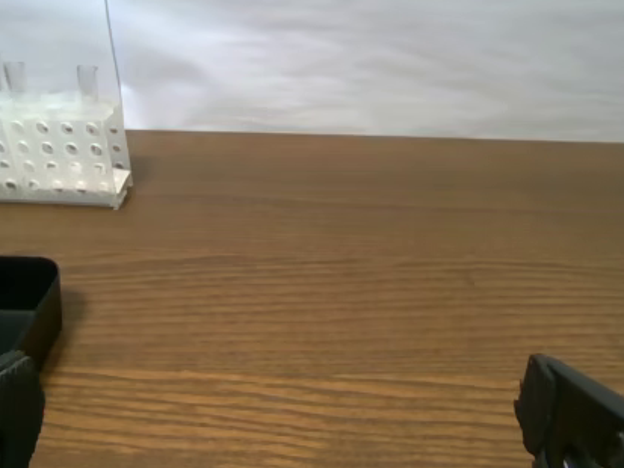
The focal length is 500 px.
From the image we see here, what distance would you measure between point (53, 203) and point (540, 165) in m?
0.53

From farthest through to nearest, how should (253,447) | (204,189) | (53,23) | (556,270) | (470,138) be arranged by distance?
1. (470,138)
2. (53,23)
3. (204,189)
4. (556,270)
5. (253,447)

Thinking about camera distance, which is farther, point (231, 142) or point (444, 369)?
point (231, 142)

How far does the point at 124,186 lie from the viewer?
1.535 ft

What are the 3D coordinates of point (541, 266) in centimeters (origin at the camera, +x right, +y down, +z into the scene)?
(19.1, 2.7, 42.5)

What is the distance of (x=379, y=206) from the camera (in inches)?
19.42

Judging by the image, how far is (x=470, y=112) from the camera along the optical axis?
24.61 inches

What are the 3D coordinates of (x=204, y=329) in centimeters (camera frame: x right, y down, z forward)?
(-7.4, 6.6, 33.8)

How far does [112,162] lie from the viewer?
1.474ft

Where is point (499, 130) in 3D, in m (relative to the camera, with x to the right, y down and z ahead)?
(0.236, -0.131, 0.641)

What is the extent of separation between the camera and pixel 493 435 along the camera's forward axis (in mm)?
286

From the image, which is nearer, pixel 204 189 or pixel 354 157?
pixel 204 189

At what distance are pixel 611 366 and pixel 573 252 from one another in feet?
0.44

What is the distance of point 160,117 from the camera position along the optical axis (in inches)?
23.82

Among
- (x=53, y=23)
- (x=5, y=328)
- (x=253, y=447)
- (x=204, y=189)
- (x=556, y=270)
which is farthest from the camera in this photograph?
(x=53, y=23)

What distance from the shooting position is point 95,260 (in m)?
0.39

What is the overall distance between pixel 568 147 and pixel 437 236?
30.0 centimetres

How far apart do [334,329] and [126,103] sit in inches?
16.28

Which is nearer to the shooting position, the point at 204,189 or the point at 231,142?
the point at 204,189

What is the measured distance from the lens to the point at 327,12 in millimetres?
549

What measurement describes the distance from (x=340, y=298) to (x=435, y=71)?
348 millimetres

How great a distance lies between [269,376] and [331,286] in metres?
0.10

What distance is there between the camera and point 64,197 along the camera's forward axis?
455 millimetres
